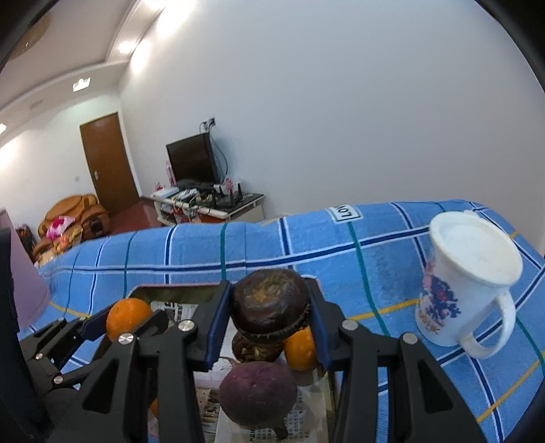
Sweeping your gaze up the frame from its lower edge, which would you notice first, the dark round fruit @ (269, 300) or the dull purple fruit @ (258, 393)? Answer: the dull purple fruit
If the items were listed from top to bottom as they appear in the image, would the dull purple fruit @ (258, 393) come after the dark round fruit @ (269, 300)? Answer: yes
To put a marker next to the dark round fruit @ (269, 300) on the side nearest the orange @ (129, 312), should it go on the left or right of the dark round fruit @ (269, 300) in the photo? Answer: left
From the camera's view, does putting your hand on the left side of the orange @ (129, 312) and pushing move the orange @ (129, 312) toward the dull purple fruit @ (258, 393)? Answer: yes
